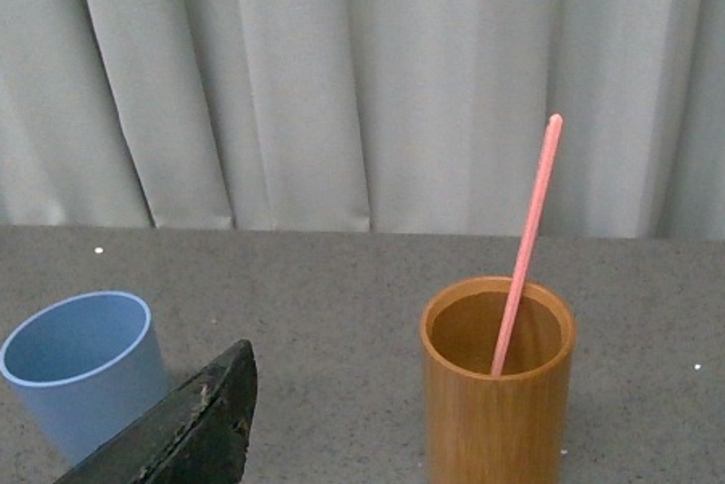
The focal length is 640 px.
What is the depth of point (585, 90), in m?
0.60
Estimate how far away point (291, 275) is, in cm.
58.7
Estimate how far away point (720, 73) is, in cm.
60.3
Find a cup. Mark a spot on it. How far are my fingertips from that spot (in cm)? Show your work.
Where the fingertips would meet: at (503, 357), depth ≈ 10.0 cm
Cup: at (494, 430), depth ≈ 32.2 cm
Ahead = object depth - fingertip depth = 32.2 - 10.0 = 22.2 cm
Right of the fingertips ≈ 1.3 cm
Down from the fingertips ≈ 8.7 cm
Straight-line distance = sqrt(ahead^2 + right^2 + down^2) = sqrt(22.2^2 + 1.3^2 + 8.7^2) = 23.9 cm
